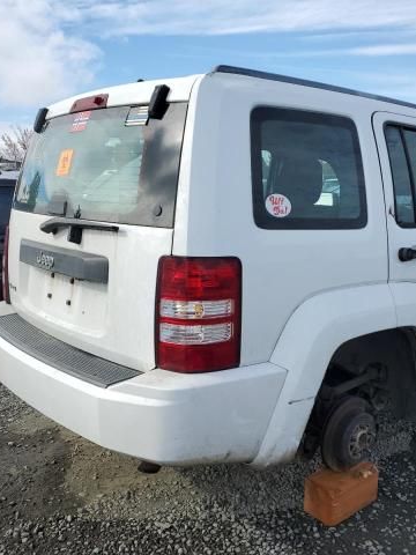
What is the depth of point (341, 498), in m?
2.53
